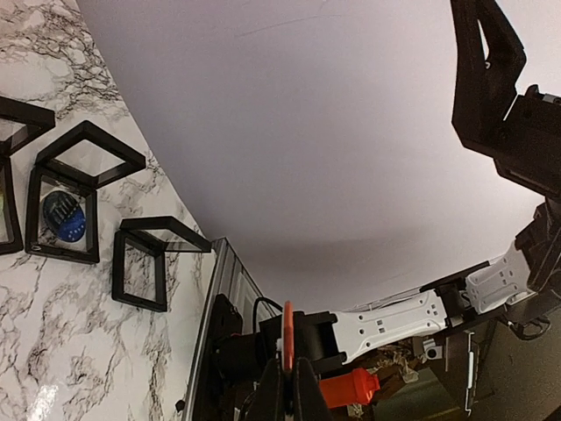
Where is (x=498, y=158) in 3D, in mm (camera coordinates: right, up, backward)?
(101, 28, -115)

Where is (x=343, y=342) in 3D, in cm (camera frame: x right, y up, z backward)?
(6.4, -14.1, -30.8)

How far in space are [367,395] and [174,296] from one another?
1.668ft

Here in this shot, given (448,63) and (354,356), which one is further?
(448,63)

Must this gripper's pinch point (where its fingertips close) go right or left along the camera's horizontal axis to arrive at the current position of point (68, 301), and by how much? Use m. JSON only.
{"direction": "left", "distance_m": 0.167}

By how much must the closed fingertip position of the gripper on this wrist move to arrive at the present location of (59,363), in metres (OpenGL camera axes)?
(-0.160, -0.050, -0.054)

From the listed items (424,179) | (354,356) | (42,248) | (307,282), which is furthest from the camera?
(307,282)

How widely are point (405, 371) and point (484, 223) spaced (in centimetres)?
325.7

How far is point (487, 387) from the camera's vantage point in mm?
3402

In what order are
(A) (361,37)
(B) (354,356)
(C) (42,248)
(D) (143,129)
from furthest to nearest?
(D) (143,129), (A) (361,37), (B) (354,356), (C) (42,248)

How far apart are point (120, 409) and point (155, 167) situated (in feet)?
0.951

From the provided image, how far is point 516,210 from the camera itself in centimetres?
48.7

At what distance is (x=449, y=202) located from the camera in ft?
1.559

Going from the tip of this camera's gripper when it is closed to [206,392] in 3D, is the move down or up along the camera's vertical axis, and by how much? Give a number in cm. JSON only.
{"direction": "down", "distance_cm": 14.5}

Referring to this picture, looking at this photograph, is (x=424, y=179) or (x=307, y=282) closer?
(x=424, y=179)

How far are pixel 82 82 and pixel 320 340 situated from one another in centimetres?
38.6

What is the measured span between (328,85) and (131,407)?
42.6 cm

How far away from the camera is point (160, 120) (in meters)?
0.391

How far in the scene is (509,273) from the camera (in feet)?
0.863

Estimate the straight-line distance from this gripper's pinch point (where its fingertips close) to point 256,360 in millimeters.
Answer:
244

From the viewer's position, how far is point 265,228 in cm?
50.0

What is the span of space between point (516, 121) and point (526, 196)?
50.6 cm

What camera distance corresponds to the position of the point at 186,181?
0.446 metres

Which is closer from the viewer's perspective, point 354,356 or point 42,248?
point 42,248

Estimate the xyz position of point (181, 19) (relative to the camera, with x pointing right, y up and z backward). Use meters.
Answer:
(-0.139, 0.259, -0.315)

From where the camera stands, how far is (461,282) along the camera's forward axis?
39.0cm

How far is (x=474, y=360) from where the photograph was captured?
1.538ft
